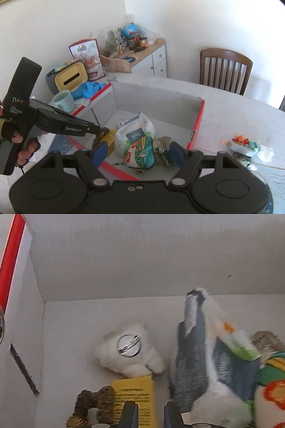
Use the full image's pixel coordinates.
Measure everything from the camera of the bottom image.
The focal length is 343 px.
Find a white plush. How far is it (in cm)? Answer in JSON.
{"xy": [129, 348], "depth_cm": 26.8}
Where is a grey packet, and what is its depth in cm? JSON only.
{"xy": [209, 362], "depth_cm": 21.0}
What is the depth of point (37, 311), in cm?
28.9
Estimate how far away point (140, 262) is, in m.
0.297
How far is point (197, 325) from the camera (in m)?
0.232
